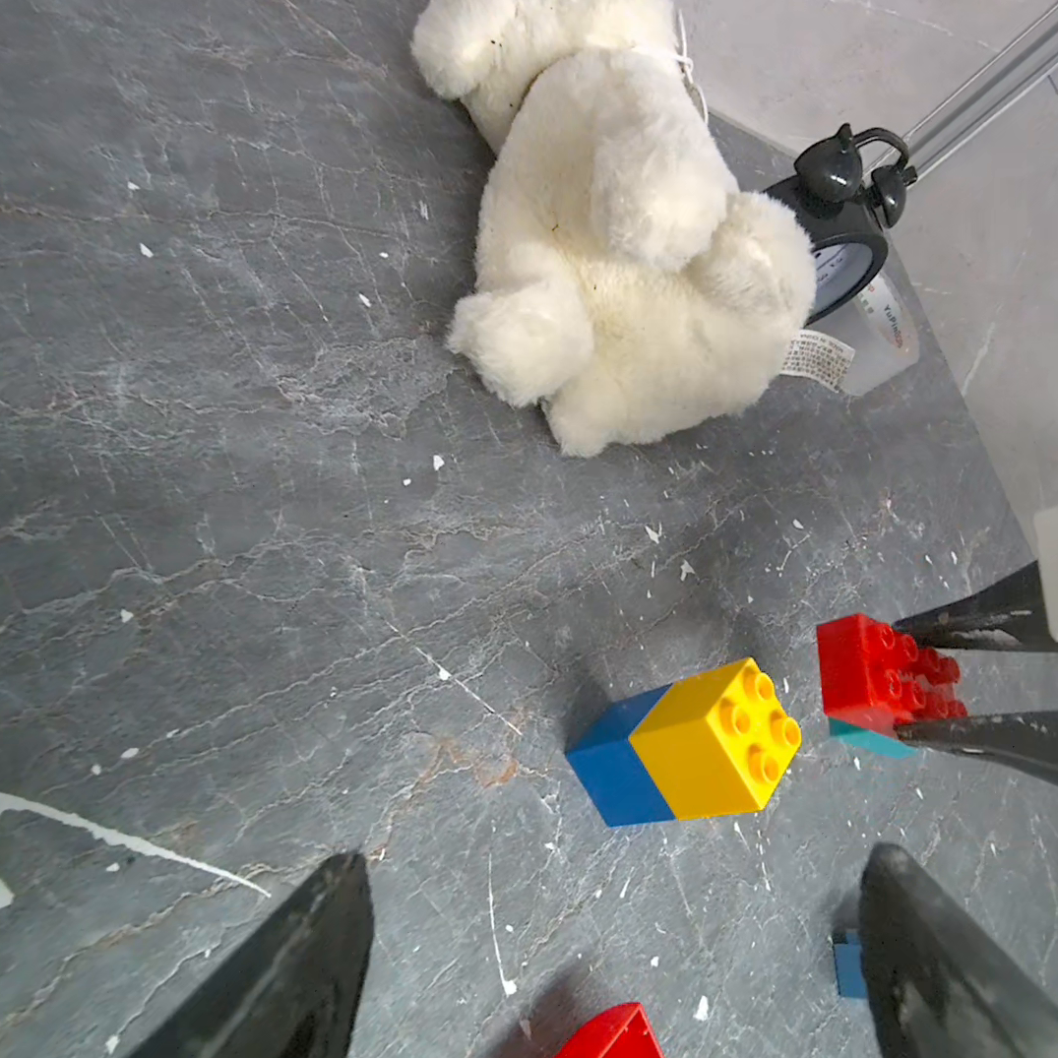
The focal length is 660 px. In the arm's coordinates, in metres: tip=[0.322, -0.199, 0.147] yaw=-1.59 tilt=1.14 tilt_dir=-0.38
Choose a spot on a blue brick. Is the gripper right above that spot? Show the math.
Blue brick: at (620, 786)
Where the gripper would land: (330, 924)
Offset right in the picture ≈ 0.087 m
Offset up in the picture ≈ 0.041 m
Picture right, in the arm's axes = (cos(yaw), sin(yaw)) = (cos(-1.59), sin(-1.59)) = (-0.019, -1.000)
Picture up, in the arm's axes = (-sin(yaw), cos(yaw)) = (1.000, -0.019)
Move = offset right × picture right + offset up × picture up = 0.087 × (-0.019, -1.000) + 0.041 × (1.000, -0.019) = (0.039, -0.088) m
New position = tip + move = (0.322, -0.199) + (0.039, -0.088) = (0.361, -0.287) m
Distance to move = √(0.039² + (-0.088)²) = 0.096 m
Lined up (within 0.02 m)? 0.096 ≥ 0.02, so no
